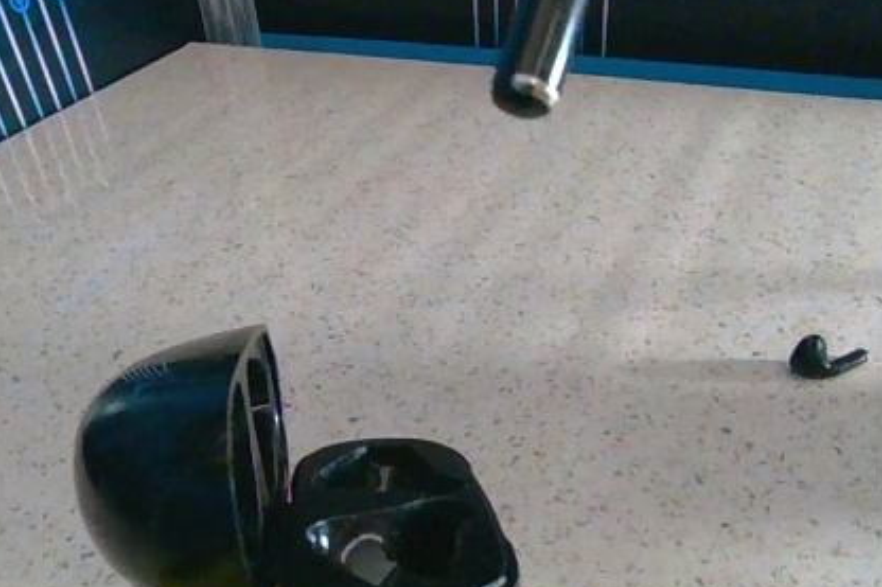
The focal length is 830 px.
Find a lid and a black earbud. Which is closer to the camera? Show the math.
Lid: at (181, 446), depth ≈ 6.3 cm
Black earbud: at (808, 361), depth ≈ 32.4 cm
Comparison: 6.3 < 32.4
Closer: lid
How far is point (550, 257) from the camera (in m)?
0.418
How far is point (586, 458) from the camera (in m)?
0.307
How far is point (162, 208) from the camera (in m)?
0.506
